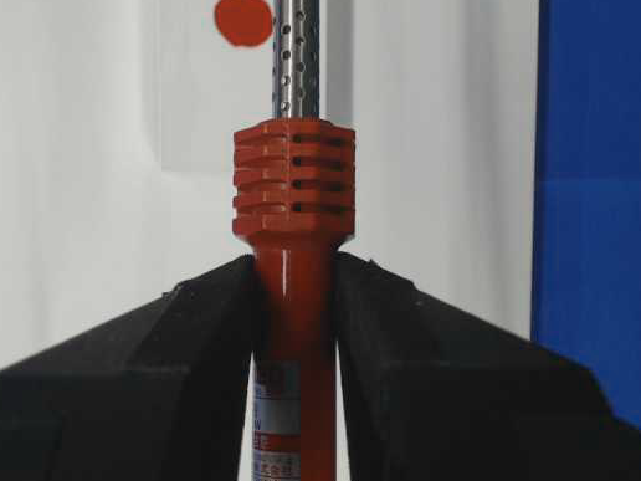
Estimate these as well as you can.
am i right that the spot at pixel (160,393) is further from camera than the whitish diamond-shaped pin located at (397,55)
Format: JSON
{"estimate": null}

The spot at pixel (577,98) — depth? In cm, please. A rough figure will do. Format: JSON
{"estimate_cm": 30}

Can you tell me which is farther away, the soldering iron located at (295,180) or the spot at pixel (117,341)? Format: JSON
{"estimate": "soldering iron located at (295,180)"}

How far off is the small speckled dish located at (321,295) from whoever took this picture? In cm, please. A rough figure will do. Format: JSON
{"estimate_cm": null}

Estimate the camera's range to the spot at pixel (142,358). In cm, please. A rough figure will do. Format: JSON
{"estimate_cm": 9}

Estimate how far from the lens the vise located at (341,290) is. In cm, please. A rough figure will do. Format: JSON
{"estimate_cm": null}

